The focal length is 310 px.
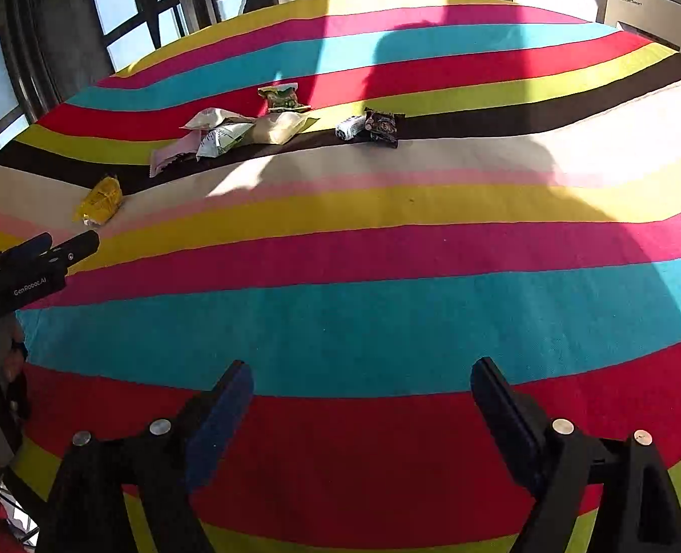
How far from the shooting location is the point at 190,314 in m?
0.179

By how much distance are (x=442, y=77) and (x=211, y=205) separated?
0.296m

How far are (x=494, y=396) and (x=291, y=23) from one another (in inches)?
19.22

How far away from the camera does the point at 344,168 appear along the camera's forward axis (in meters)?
0.255

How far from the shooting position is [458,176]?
22.3 centimetres

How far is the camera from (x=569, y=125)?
219mm

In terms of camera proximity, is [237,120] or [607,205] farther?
[237,120]

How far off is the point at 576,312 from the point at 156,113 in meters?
0.546

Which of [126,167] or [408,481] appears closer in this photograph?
[408,481]

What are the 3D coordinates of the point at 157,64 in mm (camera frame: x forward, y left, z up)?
(365, 320, 358)

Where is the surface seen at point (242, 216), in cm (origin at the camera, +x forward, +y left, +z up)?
(23.5, 7.9, 4.7)

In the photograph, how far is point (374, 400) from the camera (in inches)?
5.05

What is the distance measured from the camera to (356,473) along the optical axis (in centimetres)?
10.9

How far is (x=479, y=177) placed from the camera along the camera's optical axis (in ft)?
0.719

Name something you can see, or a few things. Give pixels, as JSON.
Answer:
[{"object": "yellow packet", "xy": [100, 201]}, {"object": "white appliance", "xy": [664, 7]}]

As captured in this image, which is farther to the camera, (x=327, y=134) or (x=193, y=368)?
(x=327, y=134)

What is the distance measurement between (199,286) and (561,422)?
0.677 feet

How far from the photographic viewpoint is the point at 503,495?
89 millimetres
